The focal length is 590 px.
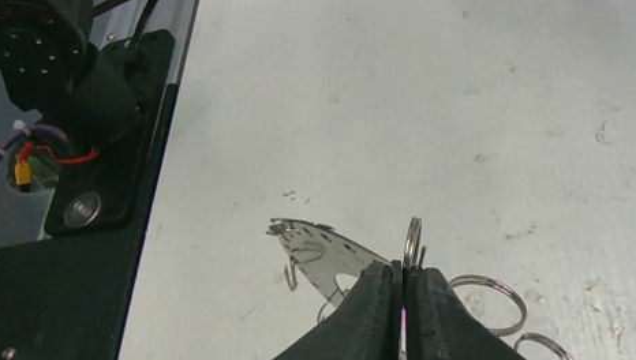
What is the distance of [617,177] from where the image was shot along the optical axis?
1.063ft

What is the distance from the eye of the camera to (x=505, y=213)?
339 millimetres

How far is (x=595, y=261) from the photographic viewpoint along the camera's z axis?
303mm

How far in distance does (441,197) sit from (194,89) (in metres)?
0.244

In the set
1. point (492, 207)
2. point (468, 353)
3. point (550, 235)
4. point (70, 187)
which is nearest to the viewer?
point (468, 353)

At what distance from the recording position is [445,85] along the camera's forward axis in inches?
16.26

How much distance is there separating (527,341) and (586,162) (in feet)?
0.384

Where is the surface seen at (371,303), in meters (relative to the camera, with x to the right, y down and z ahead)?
(0.010, 0.023, 0.111)

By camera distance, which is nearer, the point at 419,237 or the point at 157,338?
the point at 419,237

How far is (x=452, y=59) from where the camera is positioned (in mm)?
424

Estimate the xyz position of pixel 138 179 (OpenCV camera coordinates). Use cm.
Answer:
(-13.0, 0.0, 46.5)

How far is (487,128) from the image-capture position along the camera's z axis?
0.378 meters

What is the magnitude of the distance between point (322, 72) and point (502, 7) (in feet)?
0.477

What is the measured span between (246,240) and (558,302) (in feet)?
0.666

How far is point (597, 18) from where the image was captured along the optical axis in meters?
0.396

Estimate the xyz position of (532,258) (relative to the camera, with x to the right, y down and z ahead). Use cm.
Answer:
(12.1, 4.4, 31.7)

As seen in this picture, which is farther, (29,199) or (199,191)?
(29,199)

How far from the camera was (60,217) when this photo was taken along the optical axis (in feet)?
1.536

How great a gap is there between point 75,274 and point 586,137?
1.162 feet

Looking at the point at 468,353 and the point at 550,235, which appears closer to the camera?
the point at 468,353

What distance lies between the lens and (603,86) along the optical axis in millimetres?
363

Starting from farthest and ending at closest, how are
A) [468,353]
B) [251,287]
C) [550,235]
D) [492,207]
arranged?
[251,287], [492,207], [550,235], [468,353]

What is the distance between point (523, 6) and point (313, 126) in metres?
0.180
